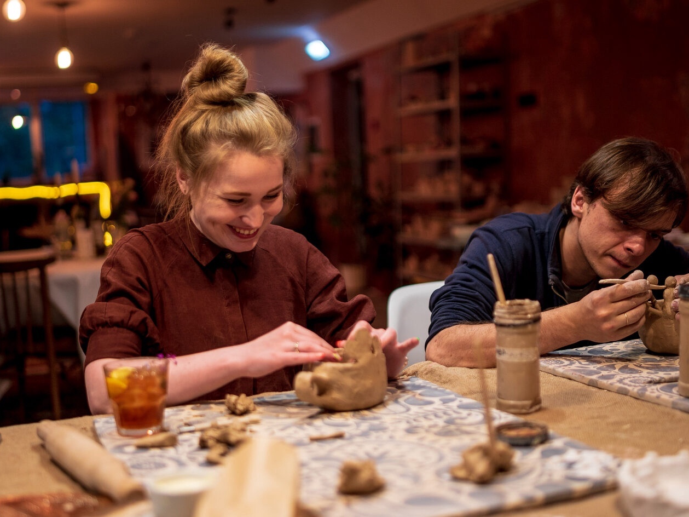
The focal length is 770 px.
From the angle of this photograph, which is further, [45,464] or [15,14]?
[15,14]

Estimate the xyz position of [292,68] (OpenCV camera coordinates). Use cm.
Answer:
(-69, -254, 1022)

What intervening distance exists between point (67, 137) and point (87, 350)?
44.7ft

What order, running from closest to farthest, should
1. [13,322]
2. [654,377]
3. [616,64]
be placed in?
[654,377]
[13,322]
[616,64]

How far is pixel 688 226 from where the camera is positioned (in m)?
4.63

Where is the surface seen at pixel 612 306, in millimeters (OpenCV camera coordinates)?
(515, 92, 1467)

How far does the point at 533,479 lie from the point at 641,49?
4409mm

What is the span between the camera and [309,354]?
125cm

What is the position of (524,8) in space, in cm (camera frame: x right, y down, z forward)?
(135, -187, 572)

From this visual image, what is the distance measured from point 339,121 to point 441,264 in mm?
3526

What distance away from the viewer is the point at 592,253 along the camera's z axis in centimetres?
178

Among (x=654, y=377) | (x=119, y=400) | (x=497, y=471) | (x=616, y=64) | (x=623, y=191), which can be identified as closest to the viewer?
(x=497, y=471)

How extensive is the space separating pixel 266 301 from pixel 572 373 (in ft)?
2.13

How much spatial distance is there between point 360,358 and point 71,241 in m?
3.91

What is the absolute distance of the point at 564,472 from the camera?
92cm

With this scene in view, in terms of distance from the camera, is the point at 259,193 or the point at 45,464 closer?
the point at 45,464

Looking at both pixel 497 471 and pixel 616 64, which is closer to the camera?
pixel 497 471

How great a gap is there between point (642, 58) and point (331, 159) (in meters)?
5.23

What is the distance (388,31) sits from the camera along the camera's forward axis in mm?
7458

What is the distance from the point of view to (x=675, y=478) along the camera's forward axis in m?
0.86

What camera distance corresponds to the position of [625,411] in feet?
3.97

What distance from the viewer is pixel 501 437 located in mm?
1030

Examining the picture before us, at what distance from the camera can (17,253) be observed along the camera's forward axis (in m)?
5.19
